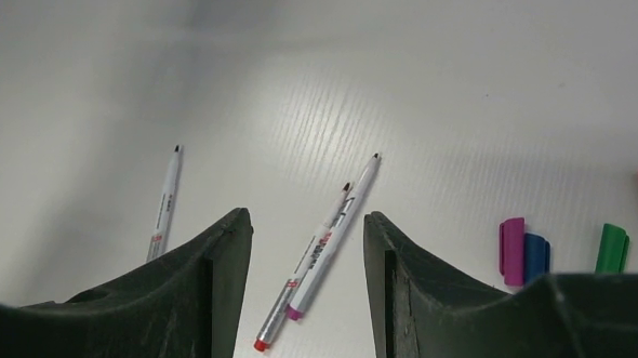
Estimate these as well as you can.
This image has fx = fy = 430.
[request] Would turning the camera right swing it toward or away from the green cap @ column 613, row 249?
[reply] Toward.
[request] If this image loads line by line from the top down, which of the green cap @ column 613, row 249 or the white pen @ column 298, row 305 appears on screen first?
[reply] The green cap.
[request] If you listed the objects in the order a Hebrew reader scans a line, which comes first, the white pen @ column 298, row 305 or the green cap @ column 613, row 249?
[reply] The green cap.
